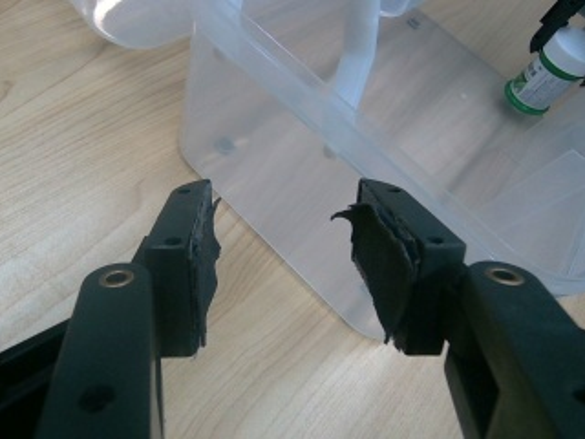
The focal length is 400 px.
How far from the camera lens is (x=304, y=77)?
0.134 metres

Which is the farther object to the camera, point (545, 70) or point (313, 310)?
point (545, 70)

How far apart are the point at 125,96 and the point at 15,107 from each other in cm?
6.0

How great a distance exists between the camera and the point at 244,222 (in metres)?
0.222

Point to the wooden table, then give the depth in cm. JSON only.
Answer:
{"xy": [6, 165], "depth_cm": 18.9}

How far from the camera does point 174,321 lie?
0.079 metres

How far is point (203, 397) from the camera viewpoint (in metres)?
0.173

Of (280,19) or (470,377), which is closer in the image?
(470,377)

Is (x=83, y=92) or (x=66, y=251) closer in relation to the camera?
(x=66, y=251)

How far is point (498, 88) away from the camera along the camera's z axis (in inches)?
14.82

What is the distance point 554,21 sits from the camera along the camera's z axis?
0.310 metres

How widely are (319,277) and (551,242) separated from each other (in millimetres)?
103

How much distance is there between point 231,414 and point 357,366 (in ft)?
0.226

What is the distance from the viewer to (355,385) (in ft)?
0.659

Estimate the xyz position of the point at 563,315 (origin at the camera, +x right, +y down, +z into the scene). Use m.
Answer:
(0.043, 0.015, 0.066)

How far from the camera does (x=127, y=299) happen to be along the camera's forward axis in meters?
0.066

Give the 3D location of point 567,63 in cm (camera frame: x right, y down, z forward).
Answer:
(20.0, -11.5, 30.8)

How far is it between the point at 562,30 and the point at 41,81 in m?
0.364
